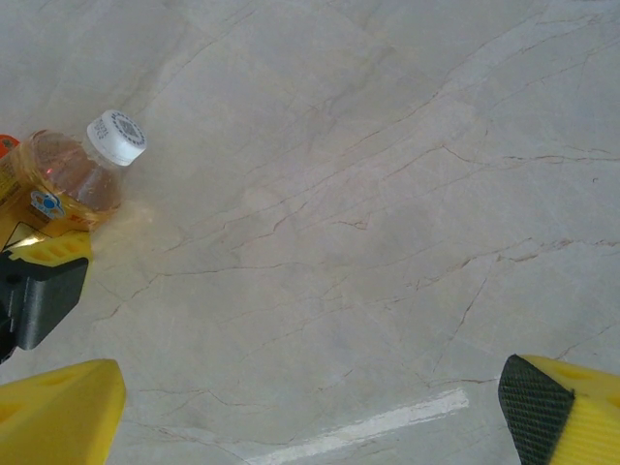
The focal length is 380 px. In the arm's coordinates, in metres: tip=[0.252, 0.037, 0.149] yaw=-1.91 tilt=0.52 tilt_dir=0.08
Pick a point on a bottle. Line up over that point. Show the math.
Bottle: at (61, 181)
Spot straight below the gripper: (364, 295)
Gap right in the image: about -0.167 m
Gap up in the image: about 0.070 m
Image right, in the arm's axes = (cos(yaw), sin(yaw)) = (cos(-1.91), sin(-1.91)) = (-0.333, -0.943)
Image up, in the arm's axes = (-sin(yaw), cos(yaw)) = (0.943, -0.333)
Move = gap right * image right + gap up * image up = -0.167 * (-0.333, -0.943) + 0.070 * (0.943, -0.333) = (0.122, 0.134) m
New position = tip + move = (0.252, 0.037) + (0.122, 0.134) = (0.374, 0.171) m
Distance to move = sqrt(0.122^2 + 0.134^2) = 0.181 m
Already lined up (within 0.02 m)? 0.181 >= 0.02, so no
